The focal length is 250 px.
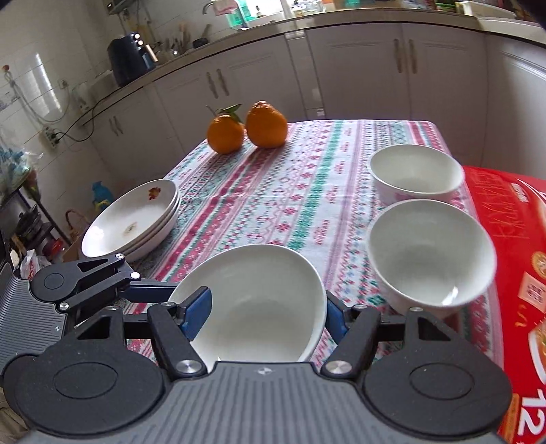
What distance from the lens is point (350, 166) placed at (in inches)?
14.20

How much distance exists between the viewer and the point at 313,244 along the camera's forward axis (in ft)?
0.880

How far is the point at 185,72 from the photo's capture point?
3.319 feet

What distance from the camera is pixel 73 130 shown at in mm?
1345

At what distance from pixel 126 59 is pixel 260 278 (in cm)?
153.9

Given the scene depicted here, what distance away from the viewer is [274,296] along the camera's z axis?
0.528 feet

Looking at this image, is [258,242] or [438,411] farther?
[258,242]

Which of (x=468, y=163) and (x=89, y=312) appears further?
(x=468, y=163)

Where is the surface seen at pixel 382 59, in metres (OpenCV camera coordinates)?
(0.456, -0.678, 0.733)

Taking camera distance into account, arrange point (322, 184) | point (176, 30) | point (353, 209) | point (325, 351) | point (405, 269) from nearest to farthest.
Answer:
point (325, 351), point (405, 269), point (353, 209), point (322, 184), point (176, 30)

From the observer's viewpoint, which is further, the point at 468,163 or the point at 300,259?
the point at 468,163

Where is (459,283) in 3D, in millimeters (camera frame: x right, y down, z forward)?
(160, 40, 161)

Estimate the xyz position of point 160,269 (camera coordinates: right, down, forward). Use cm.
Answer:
(-13.3, 4.5, 30.4)

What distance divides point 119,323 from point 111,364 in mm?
24

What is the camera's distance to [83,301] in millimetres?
137

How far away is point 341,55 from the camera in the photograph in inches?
30.85

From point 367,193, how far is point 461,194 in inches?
5.25

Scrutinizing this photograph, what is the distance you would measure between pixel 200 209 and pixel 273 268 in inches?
9.82

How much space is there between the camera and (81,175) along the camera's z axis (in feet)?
4.860

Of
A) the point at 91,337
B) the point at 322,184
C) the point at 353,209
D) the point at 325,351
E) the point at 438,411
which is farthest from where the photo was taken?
the point at 322,184

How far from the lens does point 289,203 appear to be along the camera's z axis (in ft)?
1.084

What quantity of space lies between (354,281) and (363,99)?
3.142 feet

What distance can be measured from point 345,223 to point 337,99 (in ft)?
2.900
